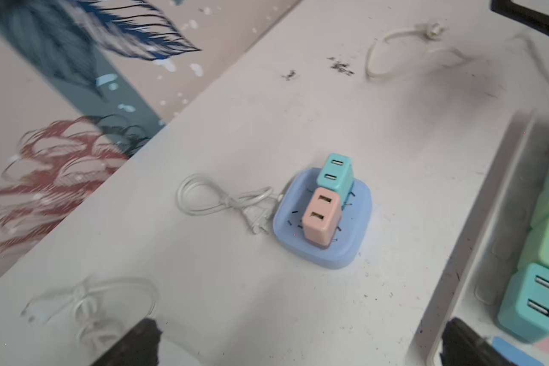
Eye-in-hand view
Question: Suppose the picture is shown in a mirror. Does the white power strip @ (477, 269) then appear on the right?
Answer: no

Question: If the image were rotated 180 degrees, which side of the teal plug @ (335, 172) would the white power strip @ (477, 269) be on, right or left?
Answer: left

